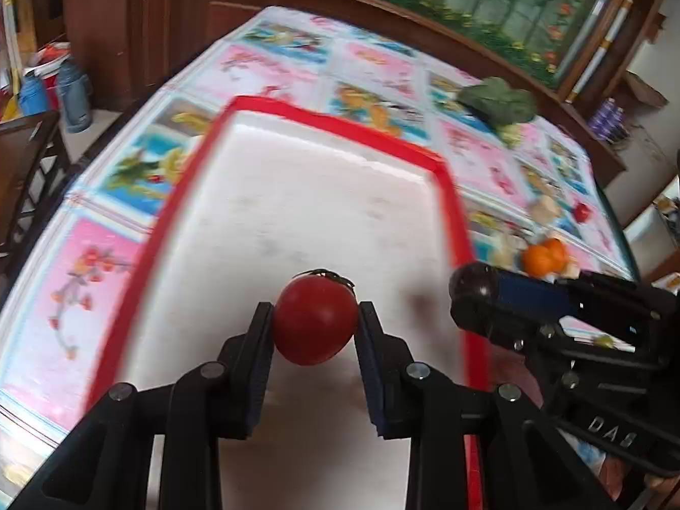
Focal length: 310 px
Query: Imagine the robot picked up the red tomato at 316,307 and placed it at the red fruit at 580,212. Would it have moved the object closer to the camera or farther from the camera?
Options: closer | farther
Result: farther
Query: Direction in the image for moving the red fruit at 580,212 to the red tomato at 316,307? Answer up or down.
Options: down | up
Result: down
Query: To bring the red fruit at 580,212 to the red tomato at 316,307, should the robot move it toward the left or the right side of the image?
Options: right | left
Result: left
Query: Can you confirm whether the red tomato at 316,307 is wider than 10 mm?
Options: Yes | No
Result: Yes
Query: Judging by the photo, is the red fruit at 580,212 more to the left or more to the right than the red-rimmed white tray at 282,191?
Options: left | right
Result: right
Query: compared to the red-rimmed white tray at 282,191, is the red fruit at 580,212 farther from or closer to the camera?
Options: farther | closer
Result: farther
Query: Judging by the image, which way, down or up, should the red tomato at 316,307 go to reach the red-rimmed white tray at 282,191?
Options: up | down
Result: up
